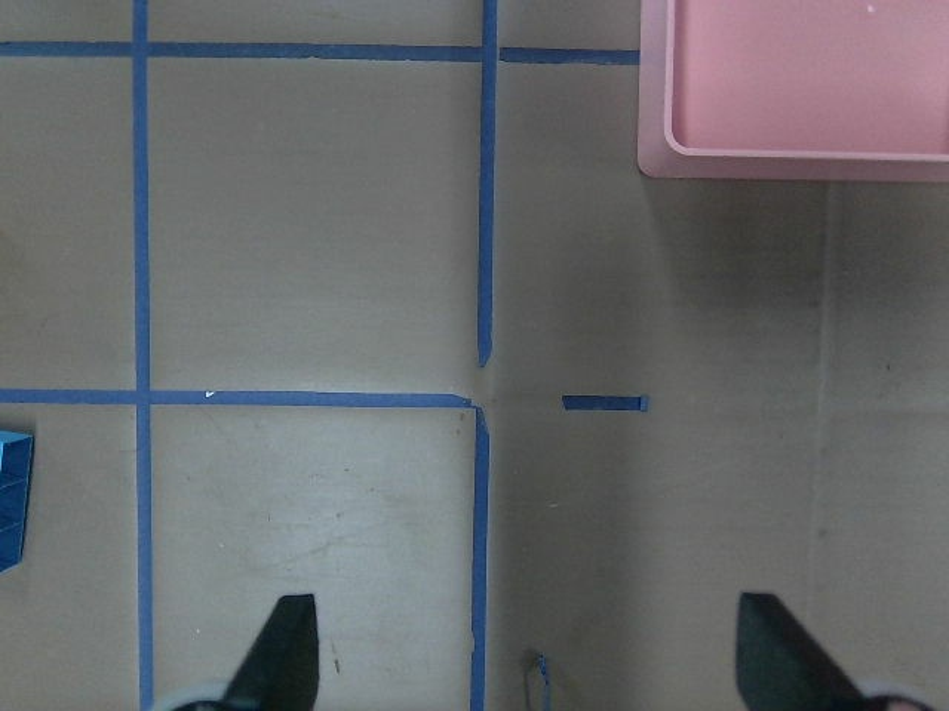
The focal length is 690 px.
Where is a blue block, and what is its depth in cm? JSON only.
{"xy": [15, 445], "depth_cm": 46.9}
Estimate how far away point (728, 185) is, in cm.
47.8
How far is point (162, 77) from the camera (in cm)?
47.4
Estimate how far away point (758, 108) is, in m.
0.471
